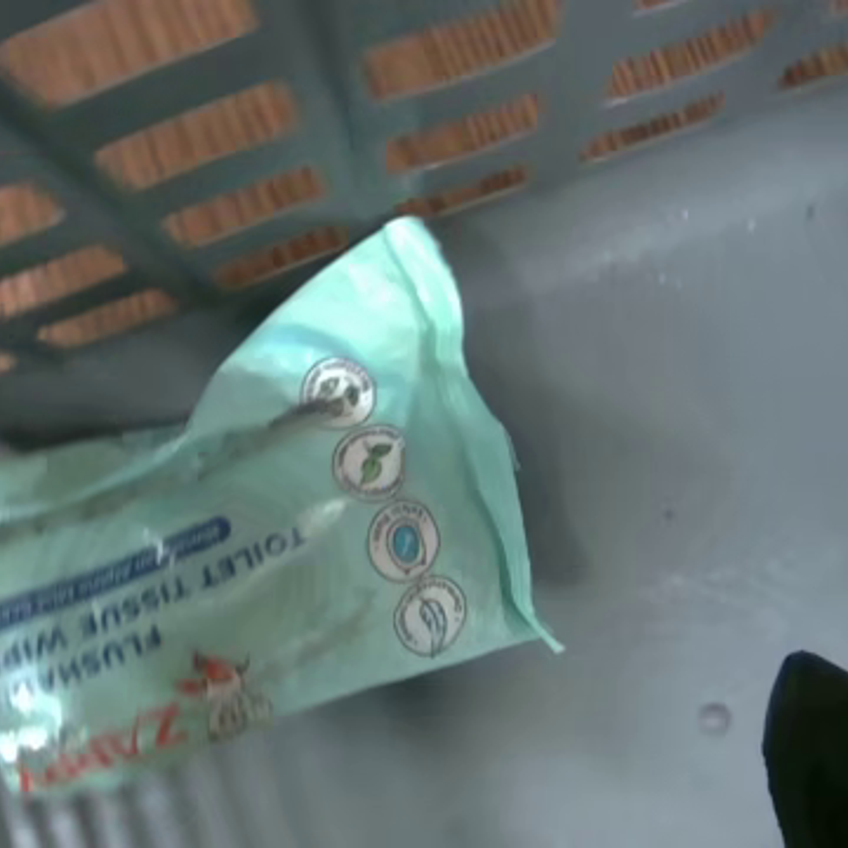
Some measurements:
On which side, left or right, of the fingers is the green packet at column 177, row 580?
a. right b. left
b. left

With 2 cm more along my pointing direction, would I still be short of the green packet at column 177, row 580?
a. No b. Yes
b. Yes

